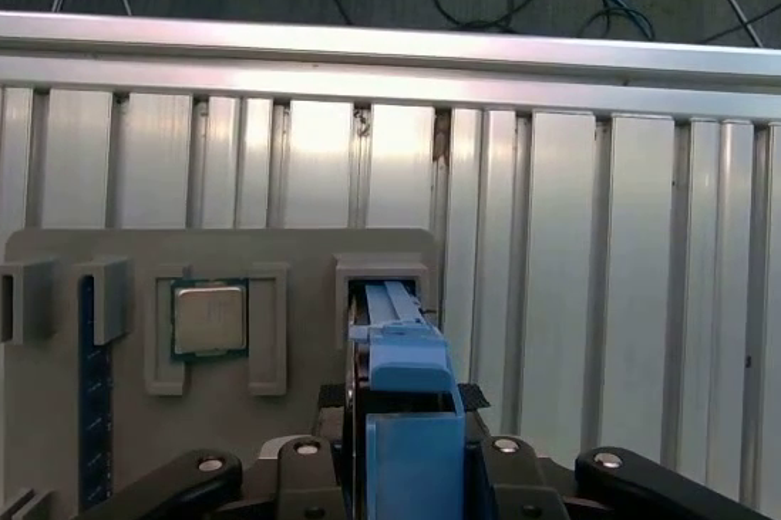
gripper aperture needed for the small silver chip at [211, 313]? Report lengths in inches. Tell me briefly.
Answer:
The small silver chip at [211, 313] is roughly 1.3 inches across.
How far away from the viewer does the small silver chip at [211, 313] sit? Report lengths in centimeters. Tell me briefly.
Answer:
Along the camera's viewing axis, the small silver chip at [211, 313] is 25.9 centimeters out.
